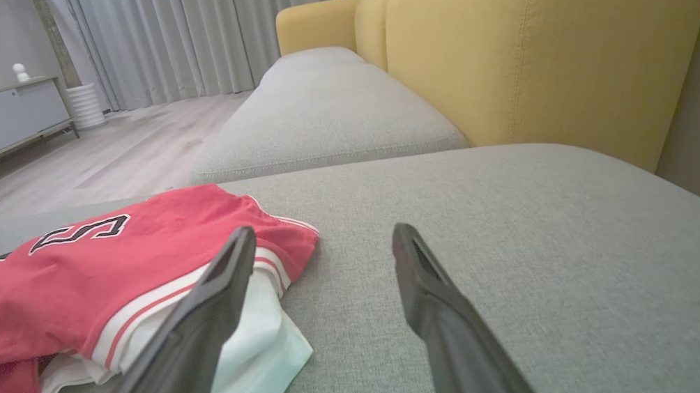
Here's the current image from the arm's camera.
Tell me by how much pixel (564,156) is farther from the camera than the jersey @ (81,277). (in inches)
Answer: 9.6
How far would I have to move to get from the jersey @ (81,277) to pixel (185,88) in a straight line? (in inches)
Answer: 149.7
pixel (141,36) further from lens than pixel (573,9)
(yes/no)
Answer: yes
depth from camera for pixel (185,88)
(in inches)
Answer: 136.3
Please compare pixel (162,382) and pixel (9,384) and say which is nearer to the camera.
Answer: pixel (162,382)
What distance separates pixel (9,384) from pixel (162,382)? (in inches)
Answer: 8.1
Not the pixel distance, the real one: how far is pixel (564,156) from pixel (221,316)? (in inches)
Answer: 18.4
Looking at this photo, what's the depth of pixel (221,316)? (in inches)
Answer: 3.1
